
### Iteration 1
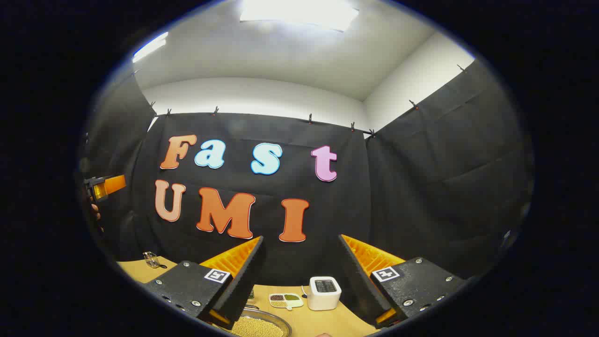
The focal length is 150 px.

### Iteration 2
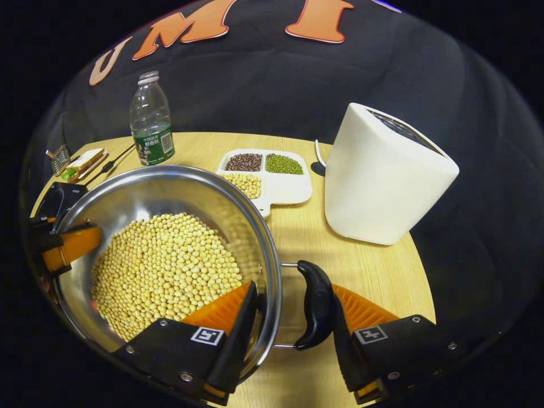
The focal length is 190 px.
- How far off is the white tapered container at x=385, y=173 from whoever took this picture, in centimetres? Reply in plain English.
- The z-distance from the camera to the white tapered container at x=385, y=173 is 14.4 cm.
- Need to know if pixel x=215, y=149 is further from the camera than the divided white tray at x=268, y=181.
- Yes.
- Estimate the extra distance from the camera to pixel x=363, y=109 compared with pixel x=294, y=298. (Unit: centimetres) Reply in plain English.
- The depth of pixel x=363, y=109 exceeds that of pixel x=294, y=298 by 3.9 cm.
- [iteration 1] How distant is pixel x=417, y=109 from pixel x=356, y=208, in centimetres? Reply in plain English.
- Straight-line distance, pixel x=356, y=208 to pixel x=417, y=109: 92.7 cm.
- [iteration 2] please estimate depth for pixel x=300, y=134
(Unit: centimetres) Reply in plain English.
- Measured from the camera, pixel x=300, y=134 is 51.9 cm away.
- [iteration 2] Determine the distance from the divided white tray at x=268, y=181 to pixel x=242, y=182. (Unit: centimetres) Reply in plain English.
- Measured in 3D, the distance from the divided white tray at x=268, y=181 to pixel x=242, y=182 is 4.2 cm.
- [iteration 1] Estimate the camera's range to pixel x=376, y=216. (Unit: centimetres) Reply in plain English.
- The camera is separated from pixel x=376, y=216 by 90.1 cm.
